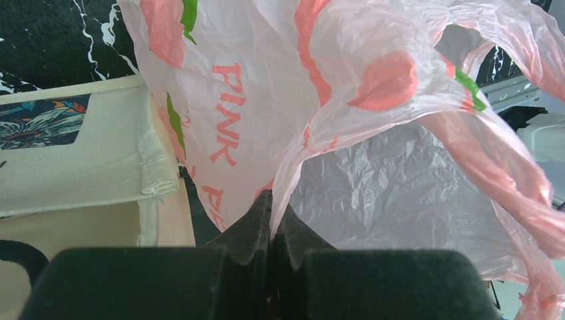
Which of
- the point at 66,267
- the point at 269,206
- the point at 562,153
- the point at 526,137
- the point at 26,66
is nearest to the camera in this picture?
the point at 66,267

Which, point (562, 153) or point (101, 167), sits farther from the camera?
point (562, 153)

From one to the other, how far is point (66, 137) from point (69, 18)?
15.1 centimetres

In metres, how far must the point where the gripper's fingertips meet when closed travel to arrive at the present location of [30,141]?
0.16

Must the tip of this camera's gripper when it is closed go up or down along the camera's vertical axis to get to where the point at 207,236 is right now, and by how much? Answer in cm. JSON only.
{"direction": "down", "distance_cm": 9.6}

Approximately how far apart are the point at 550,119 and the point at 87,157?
1.804 feet

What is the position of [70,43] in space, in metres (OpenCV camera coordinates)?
(-0.198, -0.115, 0.272)

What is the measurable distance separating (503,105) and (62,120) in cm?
77.9

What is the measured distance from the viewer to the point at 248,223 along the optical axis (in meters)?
0.10

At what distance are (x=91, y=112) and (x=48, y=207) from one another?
0.13 m

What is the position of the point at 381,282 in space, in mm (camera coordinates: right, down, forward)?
(11, 13, 31)

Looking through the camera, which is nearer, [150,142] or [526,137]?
[150,142]

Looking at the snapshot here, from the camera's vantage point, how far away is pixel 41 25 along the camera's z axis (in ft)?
0.85

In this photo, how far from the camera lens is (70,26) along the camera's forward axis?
26.7 cm

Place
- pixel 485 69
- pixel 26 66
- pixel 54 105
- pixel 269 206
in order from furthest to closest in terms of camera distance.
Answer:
pixel 485 69, pixel 26 66, pixel 54 105, pixel 269 206

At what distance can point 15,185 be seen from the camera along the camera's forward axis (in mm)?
133

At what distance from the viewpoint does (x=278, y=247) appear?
0.08 m

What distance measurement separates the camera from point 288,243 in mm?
80

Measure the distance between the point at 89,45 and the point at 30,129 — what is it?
4.94 inches

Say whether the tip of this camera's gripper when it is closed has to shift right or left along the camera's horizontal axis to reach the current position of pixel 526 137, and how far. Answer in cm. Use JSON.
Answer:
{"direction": "right", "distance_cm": 36.0}

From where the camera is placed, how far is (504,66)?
1.846 ft

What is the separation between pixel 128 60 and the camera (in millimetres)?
297

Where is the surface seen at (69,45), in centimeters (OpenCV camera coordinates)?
(-19.9, -11.3, 27.3)

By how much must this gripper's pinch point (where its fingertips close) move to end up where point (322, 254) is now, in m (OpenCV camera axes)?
(0.008, -0.007, -0.116)

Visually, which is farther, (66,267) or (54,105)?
(54,105)

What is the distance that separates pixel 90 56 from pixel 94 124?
0.403ft

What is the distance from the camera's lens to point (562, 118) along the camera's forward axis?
0.39 metres
